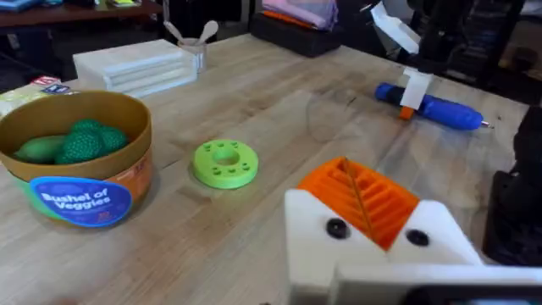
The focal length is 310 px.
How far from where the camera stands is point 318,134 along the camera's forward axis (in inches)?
20.97

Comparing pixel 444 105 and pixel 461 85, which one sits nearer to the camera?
pixel 444 105

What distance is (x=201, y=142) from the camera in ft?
1.56

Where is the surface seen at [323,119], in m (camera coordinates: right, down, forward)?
(0.103, -0.067, 0.576)

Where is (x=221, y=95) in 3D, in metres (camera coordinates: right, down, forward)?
(-0.093, -0.119, 0.607)

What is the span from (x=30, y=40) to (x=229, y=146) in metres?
1.28

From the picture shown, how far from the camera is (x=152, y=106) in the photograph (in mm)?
546

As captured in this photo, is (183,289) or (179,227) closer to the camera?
(183,289)

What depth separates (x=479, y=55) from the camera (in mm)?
1490

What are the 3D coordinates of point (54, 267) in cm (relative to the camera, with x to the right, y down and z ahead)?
(-20.3, 10.6, 29.2)

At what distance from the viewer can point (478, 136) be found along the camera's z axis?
59.5 centimetres

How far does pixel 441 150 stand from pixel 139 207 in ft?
1.61

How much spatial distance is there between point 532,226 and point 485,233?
0.191 ft

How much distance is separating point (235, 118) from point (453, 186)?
0.36 meters

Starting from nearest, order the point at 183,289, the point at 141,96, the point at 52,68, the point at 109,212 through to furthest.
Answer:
the point at 183,289 < the point at 109,212 < the point at 141,96 < the point at 52,68

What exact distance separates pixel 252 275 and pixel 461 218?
11.34 inches

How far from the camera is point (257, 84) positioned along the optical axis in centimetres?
66.9

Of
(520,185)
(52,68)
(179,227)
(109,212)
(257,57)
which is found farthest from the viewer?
(52,68)

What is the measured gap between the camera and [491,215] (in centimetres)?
39.9

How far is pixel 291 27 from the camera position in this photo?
0.85m

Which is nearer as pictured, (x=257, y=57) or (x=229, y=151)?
(x=229, y=151)

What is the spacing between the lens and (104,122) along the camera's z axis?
14.96 inches

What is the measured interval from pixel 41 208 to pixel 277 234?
0.24 meters
